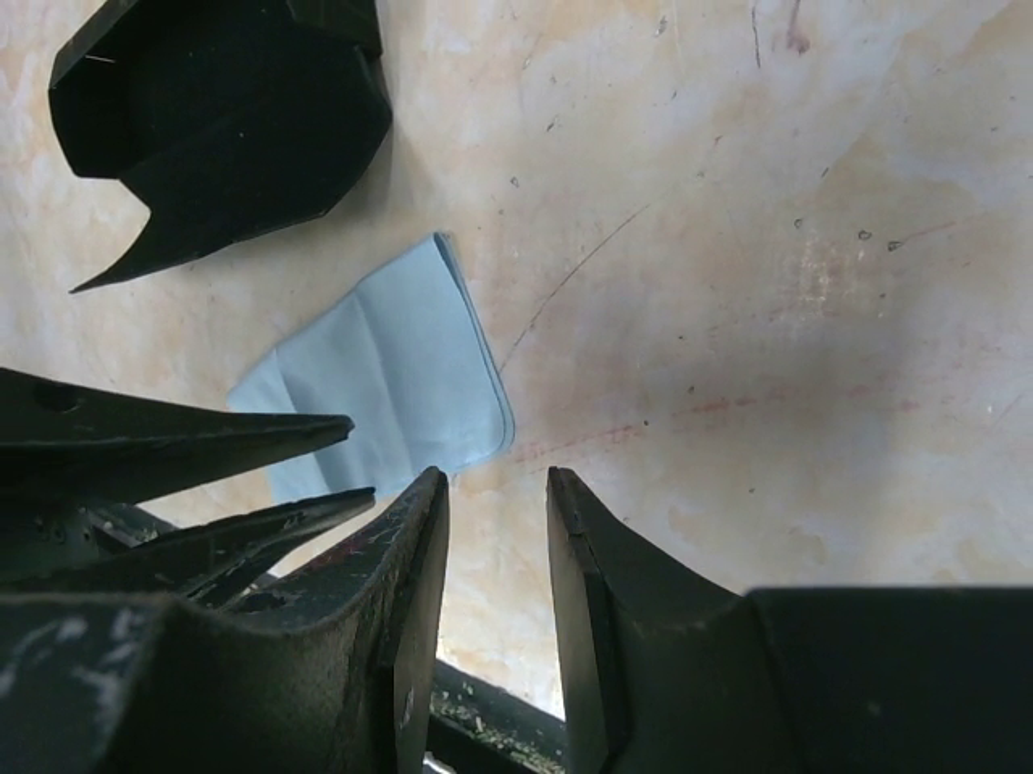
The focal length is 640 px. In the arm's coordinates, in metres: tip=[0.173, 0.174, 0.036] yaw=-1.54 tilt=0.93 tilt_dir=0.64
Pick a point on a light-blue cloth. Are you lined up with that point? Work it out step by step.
Light-blue cloth: pixel (396, 358)
Going straight down, the gripper lands at: (566, 453)
Error right in the picture ≈ -0.064 m
Error up in the picture ≈ 0.021 m
Picture right, in the arm's axes = (cos(yaw), sin(yaw)) = (cos(-1.54), sin(-1.54)) = (0.031, -1.000)
Picture up, in the arm's axes = (-sin(yaw), cos(yaw)) = (1.000, 0.031)
Move = error right * picture right + error up * picture up = -0.064 * (0.031, -1.000) + 0.021 * (1.000, 0.031) = (0.019, 0.065) m
New position = tip + move = (0.173, 0.174) + (0.019, 0.065) = (0.192, 0.239) m
Distance to move = sqrt(0.019^2 + 0.065^2) = 0.068 m
Lined up (within 0.02 m)? 0.068 >= 0.02, so no
